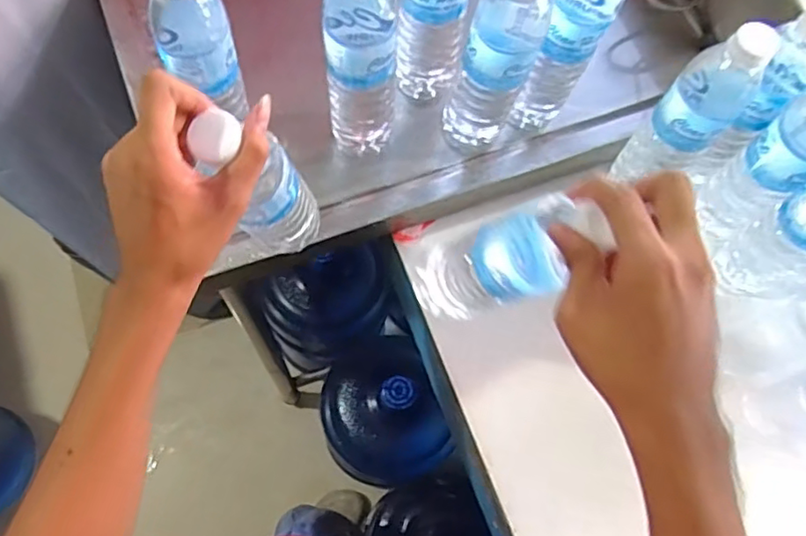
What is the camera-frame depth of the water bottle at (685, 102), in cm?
53.1
